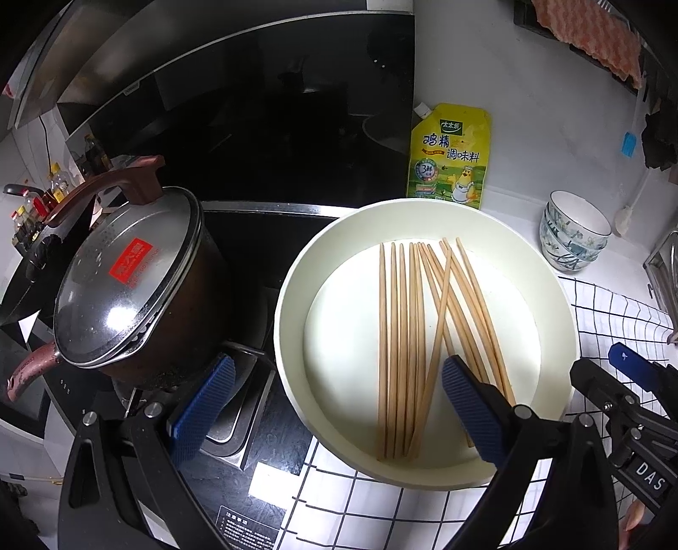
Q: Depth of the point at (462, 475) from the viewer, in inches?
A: From the viewpoint of this photo, the point at (462, 475) is 5.4 in away.
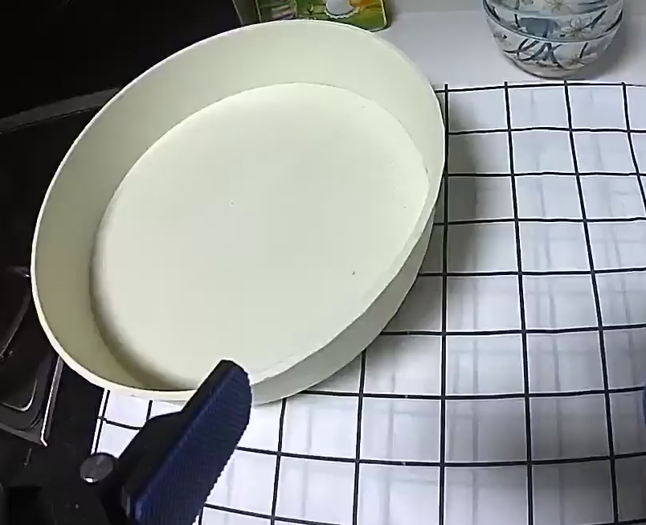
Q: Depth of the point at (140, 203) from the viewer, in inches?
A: From the viewpoint of this photo, the point at (140, 203) is 14.7 in away.
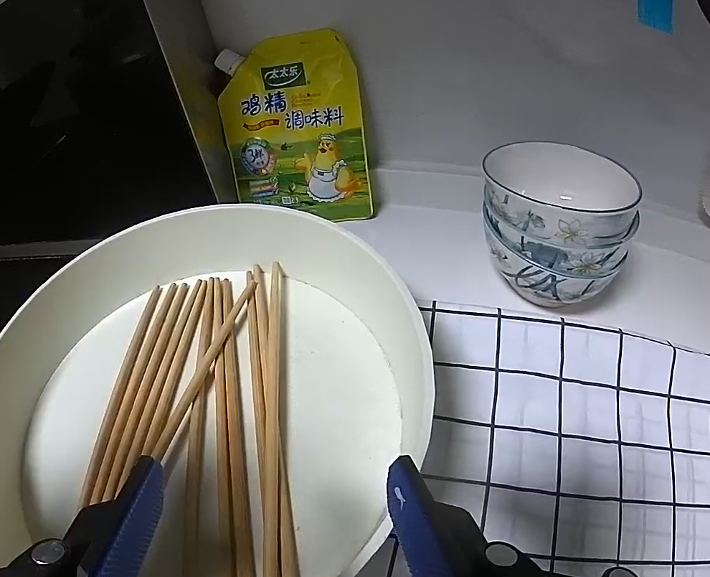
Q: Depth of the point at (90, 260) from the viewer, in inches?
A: From the viewpoint of this photo, the point at (90, 260) is 11.3 in away.
